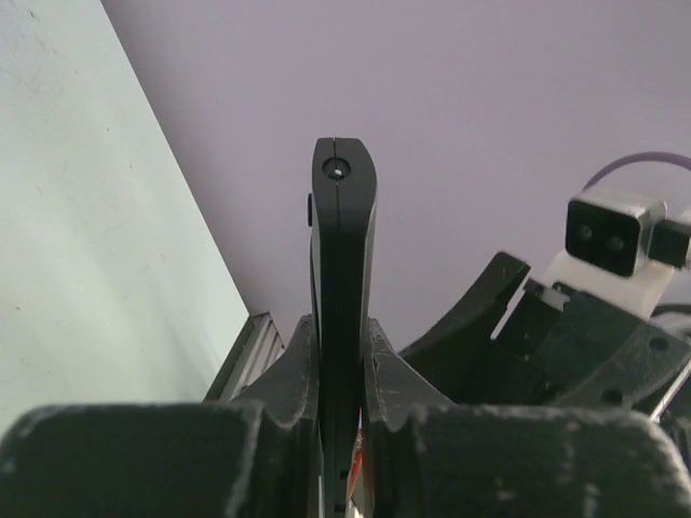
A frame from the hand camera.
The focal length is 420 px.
Operator: Checking: how far is pixel (120, 356) from my camera right now in millimeters? Roughly is fine. Number only.
Robot: 409
Operator: How far back from the lens is pixel (578, 406) in millimeters? Roughly is fine. Number only.
Robot: 187
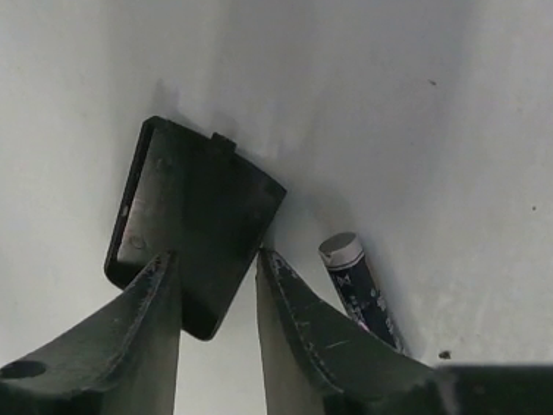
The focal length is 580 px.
Operator: Checking: how far is pixel (203, 383) from my camera right now in millimeters? Roughly is fine. Number only.
Robot: 185
Operator: How far back from the lens is pixel (44, 6) in millimeters? Roughly is fine. Number only.
Robot: 140
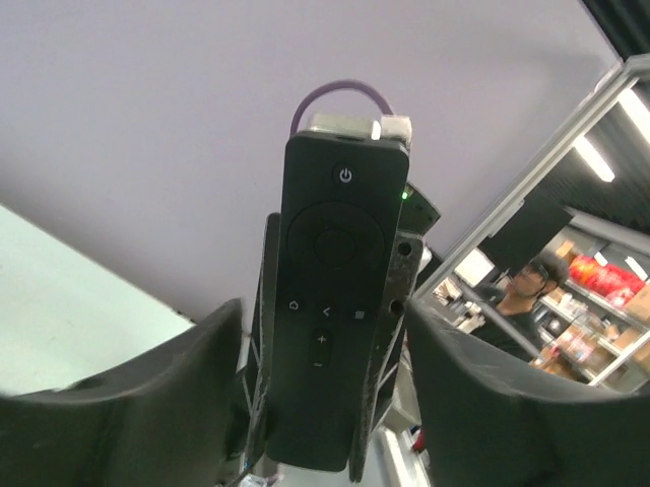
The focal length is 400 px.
Operator: Checking: how far is pixel (496, 125) from my camera right now in millimeters? Roughly is fine. Number only.
Robot: 776
Operator: How far back from the lens is pixel (30, 69) in millimeters? Roughly is fine. Number only.
Robot: 639
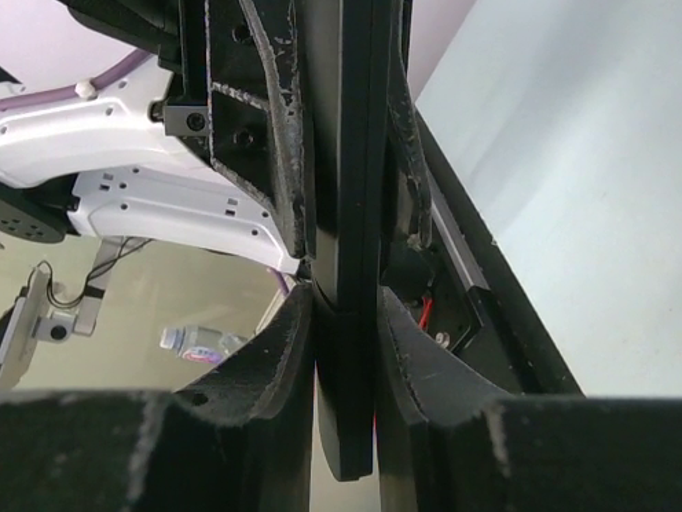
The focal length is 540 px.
Operator: Checking: how far is pixel (519, 164) from my camera right now in millimeters? Roughly is fine. Number only.
Robot: 476
Operator: How far back from the lens is pixel (81, 270) in millimeters? Roughly is fine. Number only.
Robot: 863
